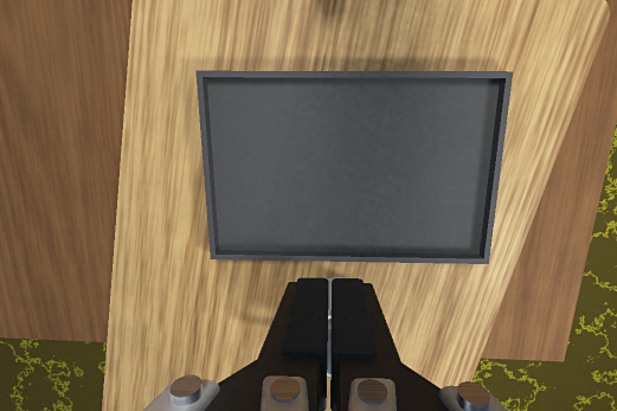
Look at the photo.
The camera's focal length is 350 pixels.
the tray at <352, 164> from gripper fingertips:
11.1 inches
lateral correction for the spot at <94, 31>:
left 9.4 inches
Vertical TCP aim correction toward the spot at <193, 360> (wrist cam):
down
end effector to the spot at <193, 360> axial:
11.3 inches
lateral move to align with the spot at <245, 65>:
left 3.4 inches
end effector to the spot at <245, 65> axial:
11.1 inches
the spot at <193, 360> left/right of gripper:
left
